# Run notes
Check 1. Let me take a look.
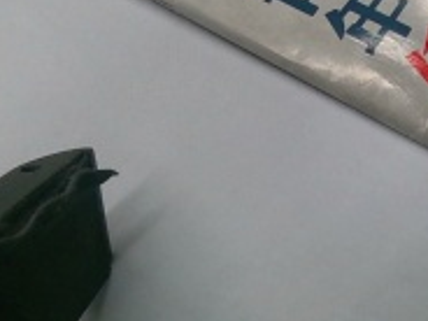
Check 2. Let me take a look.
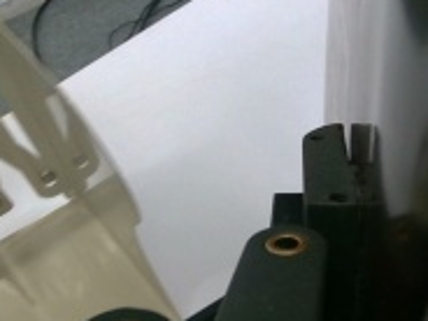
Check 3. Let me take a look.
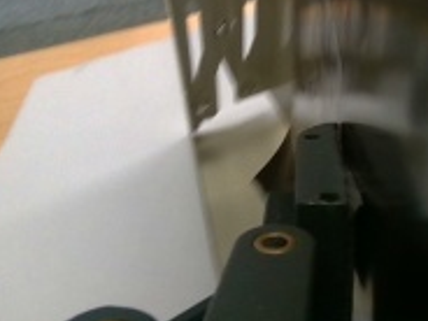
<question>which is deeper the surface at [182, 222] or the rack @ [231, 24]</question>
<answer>the surface at [182, 222]</answer>
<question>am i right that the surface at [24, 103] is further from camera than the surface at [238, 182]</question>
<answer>yes</answer>
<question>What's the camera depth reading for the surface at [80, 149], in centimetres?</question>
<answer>37.3cm</answer>
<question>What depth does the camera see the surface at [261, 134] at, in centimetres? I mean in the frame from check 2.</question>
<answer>40.5cm</answer>
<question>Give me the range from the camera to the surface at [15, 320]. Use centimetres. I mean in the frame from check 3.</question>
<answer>31.1cm</answer>
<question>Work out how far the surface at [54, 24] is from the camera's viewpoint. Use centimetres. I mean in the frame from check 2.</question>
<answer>164.6cm</answer>
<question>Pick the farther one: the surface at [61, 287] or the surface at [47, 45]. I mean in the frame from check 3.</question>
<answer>the surface at [47, 45]</answer>
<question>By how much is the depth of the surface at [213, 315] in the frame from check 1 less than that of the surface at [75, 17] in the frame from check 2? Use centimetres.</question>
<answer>156.7cm</answer>
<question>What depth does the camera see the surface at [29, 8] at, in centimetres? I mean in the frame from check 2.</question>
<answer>171.0cm</answer>
